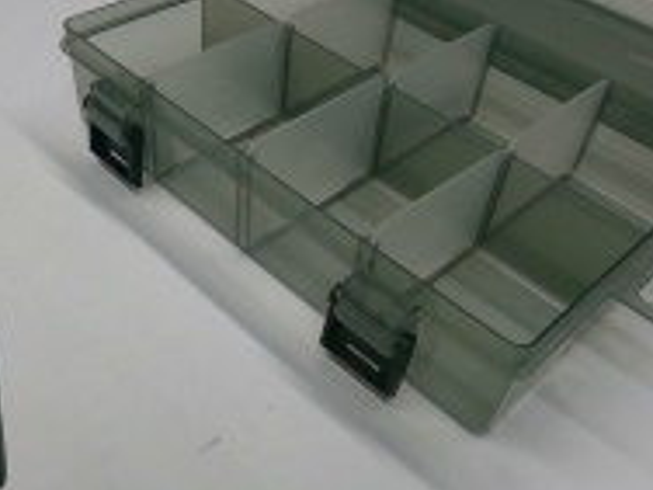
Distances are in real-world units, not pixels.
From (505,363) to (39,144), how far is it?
192 millimetres

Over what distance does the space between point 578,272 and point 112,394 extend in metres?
0.145

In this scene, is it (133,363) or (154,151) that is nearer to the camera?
(133,363)

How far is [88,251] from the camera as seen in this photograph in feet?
0.800

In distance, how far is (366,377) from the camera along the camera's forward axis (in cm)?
21.2

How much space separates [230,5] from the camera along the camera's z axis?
295 millimetres

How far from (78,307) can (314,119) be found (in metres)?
0.093

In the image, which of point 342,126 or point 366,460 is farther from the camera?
point 342,126

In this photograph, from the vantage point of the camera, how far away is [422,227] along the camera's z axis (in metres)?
0.219

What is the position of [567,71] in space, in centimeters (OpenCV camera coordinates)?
(8.6, -6.2, 28.3)

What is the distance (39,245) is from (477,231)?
0.473ft

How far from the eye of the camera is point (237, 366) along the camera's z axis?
0.713 ft

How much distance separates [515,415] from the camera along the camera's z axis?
21.6cm

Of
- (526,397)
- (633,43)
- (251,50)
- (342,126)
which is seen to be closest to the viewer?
(526,397)

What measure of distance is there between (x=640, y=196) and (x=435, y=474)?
14.6cm

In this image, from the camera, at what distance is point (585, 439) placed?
0.698ft

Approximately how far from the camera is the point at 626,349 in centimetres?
23.9

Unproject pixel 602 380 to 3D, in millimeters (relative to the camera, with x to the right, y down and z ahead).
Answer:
(82, 41, 229)

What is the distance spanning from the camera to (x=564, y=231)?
0.235 meters

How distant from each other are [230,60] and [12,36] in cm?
12.9

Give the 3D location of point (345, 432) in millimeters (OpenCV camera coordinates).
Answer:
(5, 52, 205)

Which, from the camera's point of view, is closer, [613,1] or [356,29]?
[356,29]

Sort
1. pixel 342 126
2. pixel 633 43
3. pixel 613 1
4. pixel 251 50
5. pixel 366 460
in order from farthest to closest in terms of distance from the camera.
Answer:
pixel 613 1 > pixel 633 43 > pixel 251 50 > pixel 342 126 > pixel 366 460
